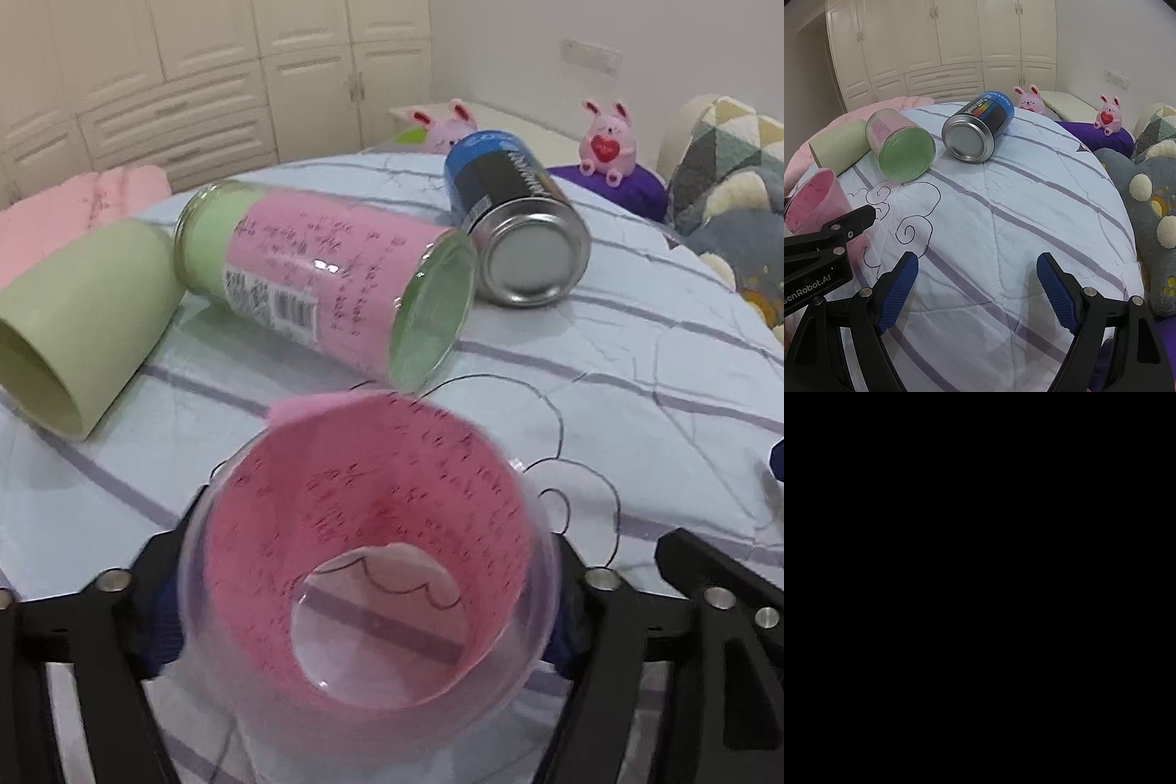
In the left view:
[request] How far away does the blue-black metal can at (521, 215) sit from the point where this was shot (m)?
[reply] 0.176 metres
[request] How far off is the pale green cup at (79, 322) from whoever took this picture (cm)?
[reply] 14.2 centimetres
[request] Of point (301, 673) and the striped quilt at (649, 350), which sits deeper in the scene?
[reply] the striped quilt at (649, 350)
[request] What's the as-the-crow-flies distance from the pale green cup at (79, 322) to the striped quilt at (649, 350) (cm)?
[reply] 25.8 centimetres
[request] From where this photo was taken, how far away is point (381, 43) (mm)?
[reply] 1486 millimetres
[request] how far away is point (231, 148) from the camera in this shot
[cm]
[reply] 157.5 centimetres
